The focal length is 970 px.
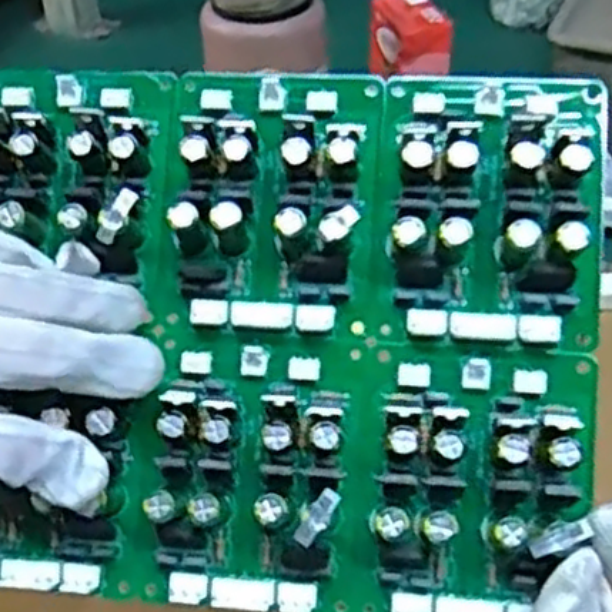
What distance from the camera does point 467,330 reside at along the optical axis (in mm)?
313

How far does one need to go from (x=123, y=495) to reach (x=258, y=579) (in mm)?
52

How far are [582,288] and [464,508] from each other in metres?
0.078

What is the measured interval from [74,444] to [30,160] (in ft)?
0.331

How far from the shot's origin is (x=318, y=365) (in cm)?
31.5

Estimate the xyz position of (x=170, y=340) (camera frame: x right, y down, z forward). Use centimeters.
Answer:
(-4.6, 1.2, 32.3)

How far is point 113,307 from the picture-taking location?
307 mm

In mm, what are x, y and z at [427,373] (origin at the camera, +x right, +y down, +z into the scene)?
(38, 22, 312)

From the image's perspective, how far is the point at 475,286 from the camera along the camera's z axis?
0.318 metres

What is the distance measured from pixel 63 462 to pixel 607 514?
0.162 metres

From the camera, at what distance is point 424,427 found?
296mm

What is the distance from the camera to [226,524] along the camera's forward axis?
1.018 feet

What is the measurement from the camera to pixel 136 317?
0.312 meters

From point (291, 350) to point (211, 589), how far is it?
0.265 feet

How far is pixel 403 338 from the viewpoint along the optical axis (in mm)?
318

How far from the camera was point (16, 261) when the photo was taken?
30.4 cm

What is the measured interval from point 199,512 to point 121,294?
7.4cm

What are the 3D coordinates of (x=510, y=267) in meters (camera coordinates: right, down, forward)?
(0.064, -0.012, 0.318)
